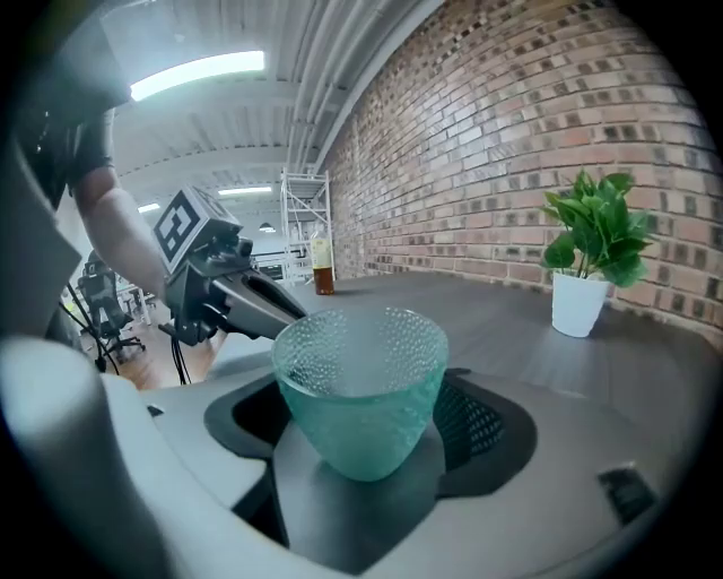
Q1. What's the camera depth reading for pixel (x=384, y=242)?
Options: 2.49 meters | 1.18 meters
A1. 1.18 meters

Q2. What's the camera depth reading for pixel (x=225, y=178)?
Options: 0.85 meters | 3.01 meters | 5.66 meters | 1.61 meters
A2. 3.01 meters

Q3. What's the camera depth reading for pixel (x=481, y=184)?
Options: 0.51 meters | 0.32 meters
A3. 0.51 meters

